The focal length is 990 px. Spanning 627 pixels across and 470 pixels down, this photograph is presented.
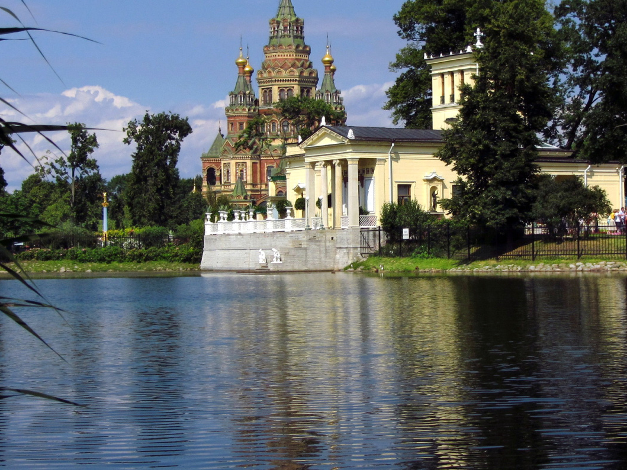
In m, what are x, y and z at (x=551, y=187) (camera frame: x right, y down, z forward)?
(10.76, -2.15, 44.35)

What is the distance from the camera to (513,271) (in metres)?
40.8

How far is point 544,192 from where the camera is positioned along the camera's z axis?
43.3 metres

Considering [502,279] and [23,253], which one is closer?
[502,279]

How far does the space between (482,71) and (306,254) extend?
15.2 m

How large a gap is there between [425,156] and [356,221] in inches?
244

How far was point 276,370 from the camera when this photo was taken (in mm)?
14059

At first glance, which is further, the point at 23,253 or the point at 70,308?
the point at 23,253

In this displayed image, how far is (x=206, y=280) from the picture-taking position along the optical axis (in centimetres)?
4726

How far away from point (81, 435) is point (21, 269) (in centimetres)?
619

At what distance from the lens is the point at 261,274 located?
5256 cm

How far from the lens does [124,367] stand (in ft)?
48.5

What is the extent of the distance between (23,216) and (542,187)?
4083cm

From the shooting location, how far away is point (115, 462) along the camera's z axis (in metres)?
8.55

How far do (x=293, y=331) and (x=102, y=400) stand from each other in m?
8.32

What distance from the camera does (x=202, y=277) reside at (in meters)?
52.7

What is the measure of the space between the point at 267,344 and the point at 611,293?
12.7 meters

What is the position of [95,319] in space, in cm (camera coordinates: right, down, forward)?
(-523, 204, 2432)

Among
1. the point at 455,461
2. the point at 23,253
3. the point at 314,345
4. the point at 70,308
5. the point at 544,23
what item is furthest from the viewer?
the point at 23,253

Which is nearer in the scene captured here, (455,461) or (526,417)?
(455,461)

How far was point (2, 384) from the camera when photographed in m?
13.1

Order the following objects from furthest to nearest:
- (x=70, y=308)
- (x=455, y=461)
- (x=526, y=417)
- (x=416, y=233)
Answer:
(x=416, y=233) > (x=70, y=308) > (x=526, y=417) > (x=455, y=461)

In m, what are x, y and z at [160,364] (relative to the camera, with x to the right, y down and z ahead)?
(-2.28, 1.94, 15.07)
